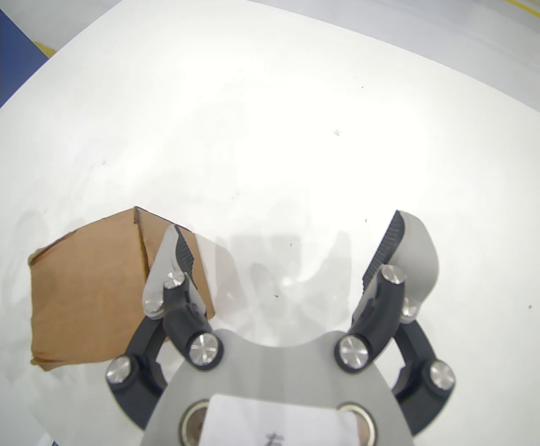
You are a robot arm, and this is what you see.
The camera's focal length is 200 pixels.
Find out if the surface at (174, 167) is farther than 300mm from the camera
A) Yes
B) No
B) No
Which is more close to camera, the surface at (245, 133) or the surface at (437, 41)?
A) the surface at (437, 41)
B) the surface at (245, 133)
B) the surface at (245, 133)
Range to the surface at (130, 67)?
A) 293mm
B) 156mm
A) 293mm
As seen in the photo, which lies farther from the camera: the surface at (449, 361) or the surface at (237, 73)?
A) the surface at (237, 73)
B) the surface at (449, 361)
A) the surface at (237, 73)
I'd like the distance from the camera to the surface at (431, 147).
A) 136mm
B) 223mm
B) 223mm
